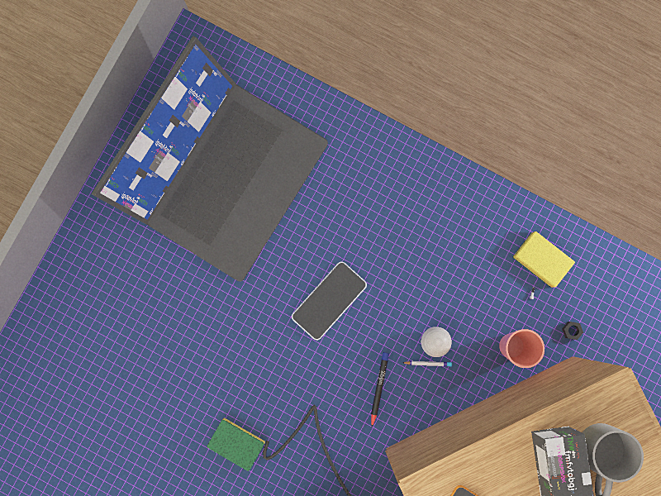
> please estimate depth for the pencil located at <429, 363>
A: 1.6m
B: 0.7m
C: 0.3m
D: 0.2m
A
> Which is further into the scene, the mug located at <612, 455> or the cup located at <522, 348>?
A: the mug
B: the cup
B
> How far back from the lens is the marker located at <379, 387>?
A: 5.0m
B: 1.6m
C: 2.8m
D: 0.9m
B
